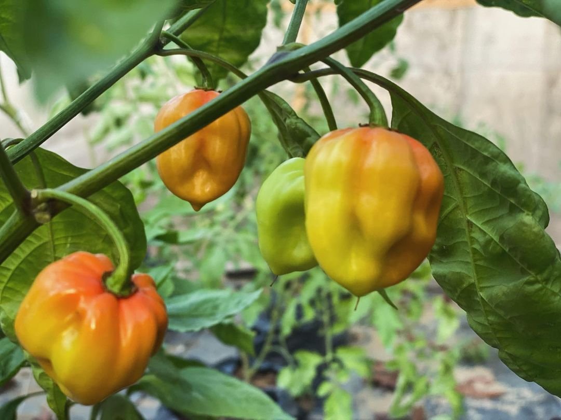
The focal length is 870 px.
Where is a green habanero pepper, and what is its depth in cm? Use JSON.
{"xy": [284, 220], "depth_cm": 27.6}
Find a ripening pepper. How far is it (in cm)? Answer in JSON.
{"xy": [371, 206], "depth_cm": 23.3}
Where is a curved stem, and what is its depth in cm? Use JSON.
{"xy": [110, 226], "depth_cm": 23.4}
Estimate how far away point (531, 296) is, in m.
0.270
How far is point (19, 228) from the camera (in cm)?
23.8
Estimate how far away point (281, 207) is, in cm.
27.3
